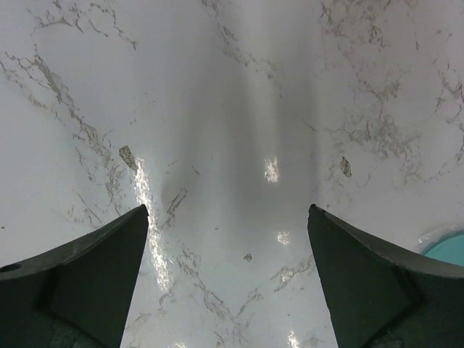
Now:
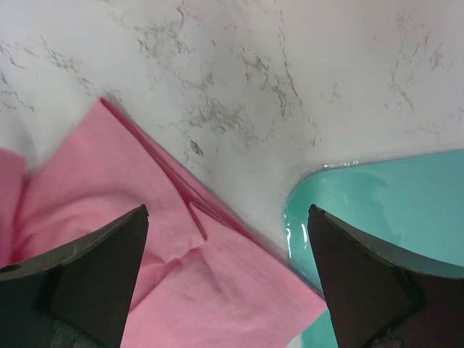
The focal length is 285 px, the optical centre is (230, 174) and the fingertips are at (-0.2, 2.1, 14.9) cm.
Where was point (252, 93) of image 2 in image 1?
[435, 123]
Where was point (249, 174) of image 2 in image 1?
[394, 214]
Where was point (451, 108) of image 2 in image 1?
out of view
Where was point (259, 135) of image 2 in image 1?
[423, 174]
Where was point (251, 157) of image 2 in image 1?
[404, 196]
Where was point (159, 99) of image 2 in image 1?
[322, 93]
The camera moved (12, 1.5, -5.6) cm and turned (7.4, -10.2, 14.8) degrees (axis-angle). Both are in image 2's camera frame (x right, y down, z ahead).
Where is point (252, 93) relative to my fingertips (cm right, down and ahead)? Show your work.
Match in image 1: (435, 123)
Lens distortion: small
With the camera's turn undone = (435, 123) rotated by (-7.4, 10.2, -14.8) degrees = (497, 91)
Parallax in x = 497 - 252 = 245 px
Pixels from centre = 497 - 230 = 267 px
Depth = (focal length * move right - pixels from centre * move ahead) / parallax = (285 * 12 - 267 * (-5.6)) / 245 = (3420 - (-1495.2)) / 245 = 4915.2 / 245 = 20.1 cm
Right of the camera = (x - centre x) * depth / focal length = (252 - 230) * 20.1 / 285 = 1.6 cm
Down from the camera = (y - centre y) * depth / focal length = (93 - 174) * 20.1 / 285 = -5.7 cm
Offset = (right, down, depth) - fingertips = (1.6, -5.7, 20.1) - (-0.2, 2.1, 14.9) = (1.8, -7.8, 5.2) cm
Between the fingers? no
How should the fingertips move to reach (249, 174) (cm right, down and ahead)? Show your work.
Match in image 1: (394, 214)
Lens distortion: small
With the camera's turn undone = (394, 214) rotated by (-7.4, 10.2, -14.8) degrees = (485, 202)
Parallax in x = 485 - 249 = 236 px
Pixels from centre = 485 - 230 = 255 px
Depth = (focal length * move right - pixels from centre * move ahead) / parallax = (285 * 12 - 255 * (-5.6)) / 236 = (3420 - (-1428)) / 236 = 4848 / 236 = 20.5 cm
Right of the camera = (x - centre x) * depth / focal length = (249 - 230) * 20.5 / 285 = 1.4 cm
Down from the camera = (y - centre y) * depth / focal length = (174 - 174) * 20.5 / 285 = 0.0 cm
Offset = (right, down, depth) - fingertips = (1.4, 0.0, 20.5) - (-0.2, 2.1, 14.9) = (1.6, -2.1, 5.6) cm
Between the fingers? no
